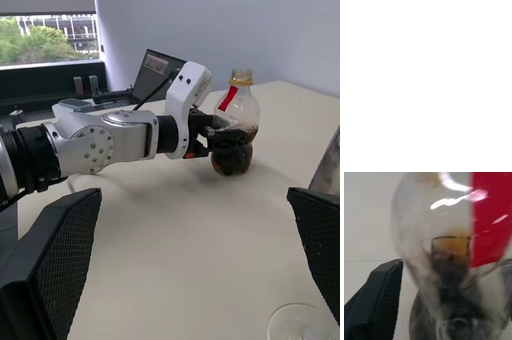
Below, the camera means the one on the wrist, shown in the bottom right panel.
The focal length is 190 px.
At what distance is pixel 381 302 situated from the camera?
0.07m

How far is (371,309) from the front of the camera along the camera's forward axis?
6.2cm

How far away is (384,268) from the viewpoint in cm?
8.3

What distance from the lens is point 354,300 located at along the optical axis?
2.59 inches
